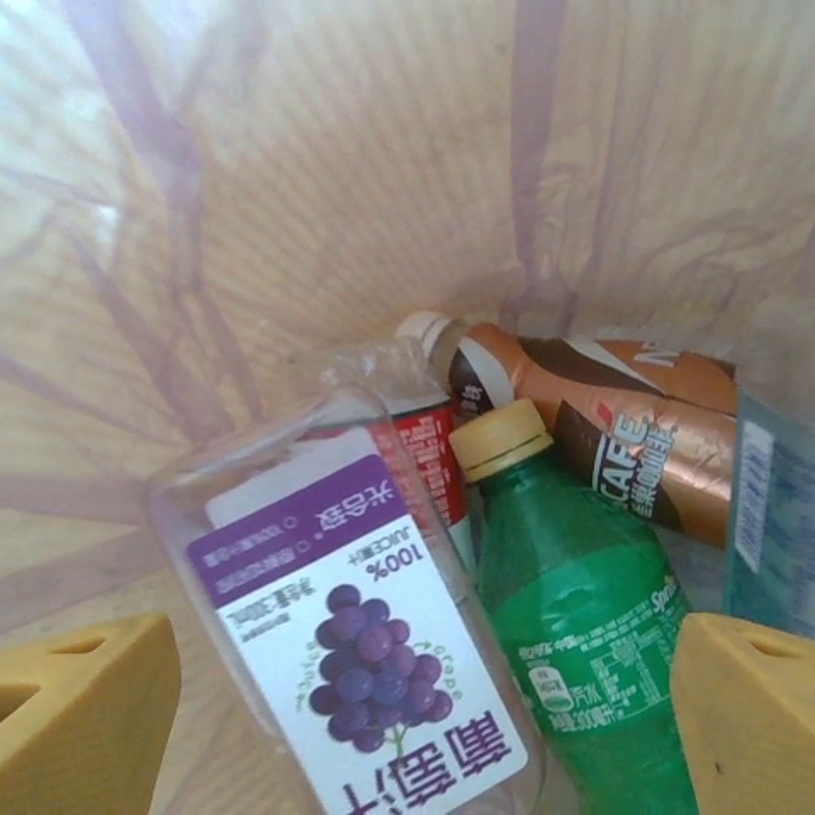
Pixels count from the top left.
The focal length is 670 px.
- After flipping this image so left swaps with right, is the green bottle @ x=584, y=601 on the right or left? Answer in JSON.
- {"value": "left"}
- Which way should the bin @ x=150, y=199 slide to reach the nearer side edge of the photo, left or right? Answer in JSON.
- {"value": "left"}
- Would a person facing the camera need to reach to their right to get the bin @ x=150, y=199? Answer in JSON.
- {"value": "yes"}
